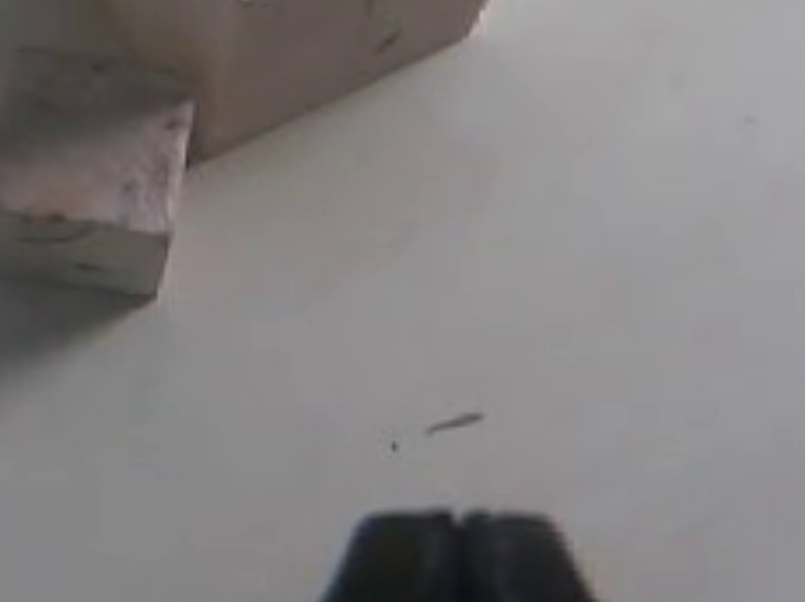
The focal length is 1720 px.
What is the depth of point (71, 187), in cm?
35.6
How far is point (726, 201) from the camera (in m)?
0.43
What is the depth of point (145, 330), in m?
0.39
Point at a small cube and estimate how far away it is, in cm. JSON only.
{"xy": [92, 138], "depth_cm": 36.2}
